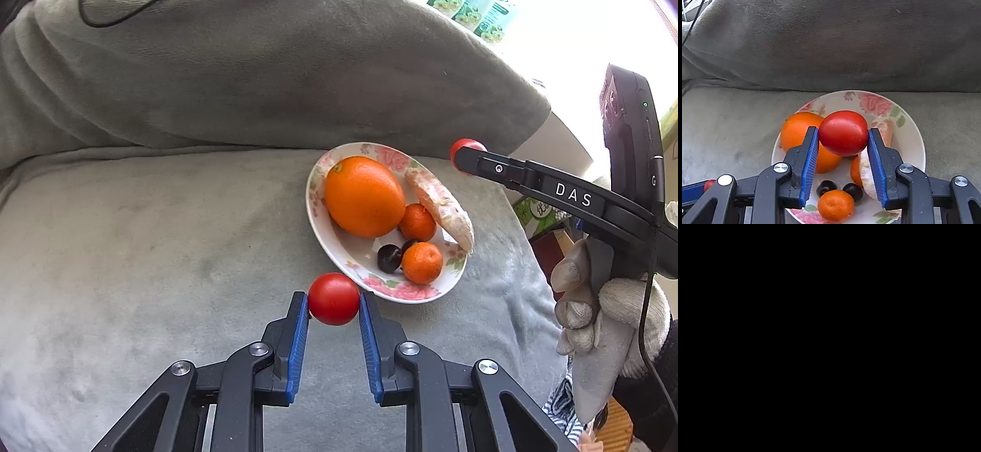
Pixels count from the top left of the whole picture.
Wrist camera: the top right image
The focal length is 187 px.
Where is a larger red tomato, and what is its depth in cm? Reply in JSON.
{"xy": [843, 133], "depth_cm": 11.0}
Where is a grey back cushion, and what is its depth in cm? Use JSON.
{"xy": [870, 22], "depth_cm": 17.8}
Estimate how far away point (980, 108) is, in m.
0.214
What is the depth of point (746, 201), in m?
0.063
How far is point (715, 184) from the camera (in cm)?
6.0
